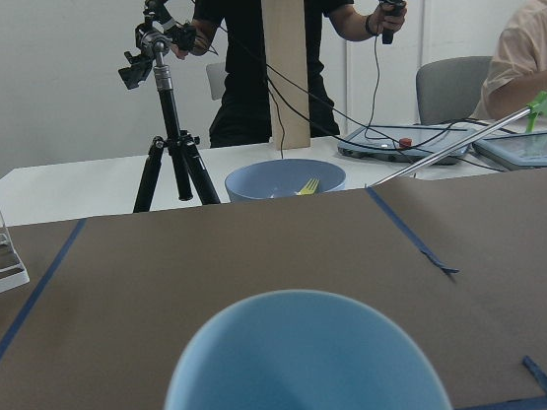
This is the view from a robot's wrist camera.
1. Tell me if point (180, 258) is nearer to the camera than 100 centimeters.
Yes
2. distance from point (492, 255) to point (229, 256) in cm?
26.9
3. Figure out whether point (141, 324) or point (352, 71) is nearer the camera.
point (141, 324)
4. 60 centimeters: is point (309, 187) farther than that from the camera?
Yes
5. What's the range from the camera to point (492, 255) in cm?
46.1
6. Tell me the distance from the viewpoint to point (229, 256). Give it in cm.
49.5
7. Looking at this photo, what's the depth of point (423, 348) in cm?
34.4
